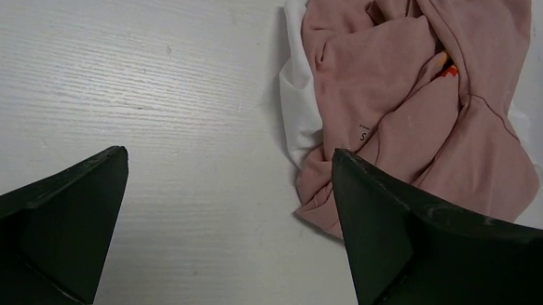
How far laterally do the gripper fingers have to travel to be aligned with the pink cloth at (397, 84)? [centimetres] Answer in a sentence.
In the left-right direction, the pink cloth at (397, 84) is displaced from the claw by 13 centimetres right.
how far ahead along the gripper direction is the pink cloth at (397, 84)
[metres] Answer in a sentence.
The gripper's remaining advance to be level with the pink cloth at (397, 84) is 0.13 metres.
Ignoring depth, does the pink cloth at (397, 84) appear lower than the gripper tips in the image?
No.
